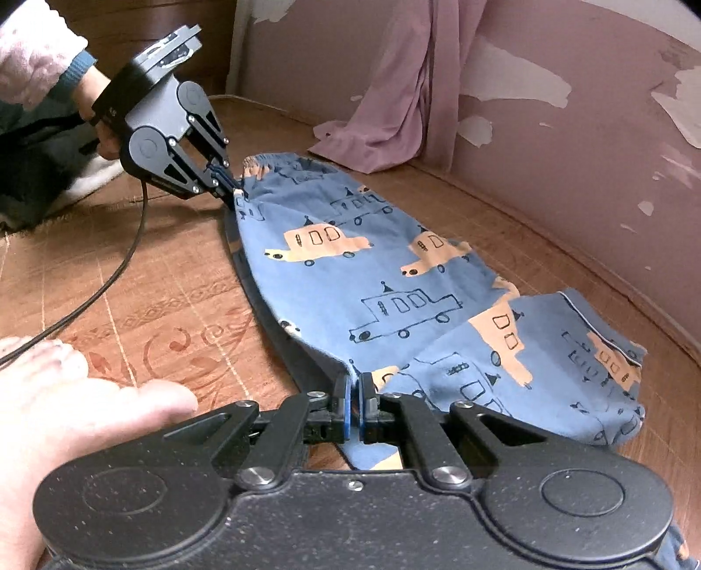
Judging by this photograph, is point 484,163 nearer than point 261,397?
No

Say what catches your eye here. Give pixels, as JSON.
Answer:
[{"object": "black cable", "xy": [106, 287]}]

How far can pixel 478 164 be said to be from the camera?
53.9cm

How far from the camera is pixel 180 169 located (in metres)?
0.257

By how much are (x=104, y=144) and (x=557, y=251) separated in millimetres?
542

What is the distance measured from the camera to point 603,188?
0.375 metres

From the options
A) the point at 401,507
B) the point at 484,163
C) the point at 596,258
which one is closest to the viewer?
the point at 401,507

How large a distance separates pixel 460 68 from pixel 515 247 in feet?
1.229

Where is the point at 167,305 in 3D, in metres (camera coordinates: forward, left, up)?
(0.220, 0.147, -0.005)

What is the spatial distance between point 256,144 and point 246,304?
1.636ft

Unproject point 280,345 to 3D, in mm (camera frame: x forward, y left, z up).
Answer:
(195, 47, -28)

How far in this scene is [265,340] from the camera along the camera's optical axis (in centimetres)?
20.3

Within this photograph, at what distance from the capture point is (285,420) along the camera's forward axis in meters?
0.079

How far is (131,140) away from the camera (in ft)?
0.660

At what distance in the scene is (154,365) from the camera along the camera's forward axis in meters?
0.178

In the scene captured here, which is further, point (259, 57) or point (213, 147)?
point (259, 57)

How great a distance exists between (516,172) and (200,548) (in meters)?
0.606

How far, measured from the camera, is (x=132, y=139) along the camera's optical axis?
20.2 centimetres
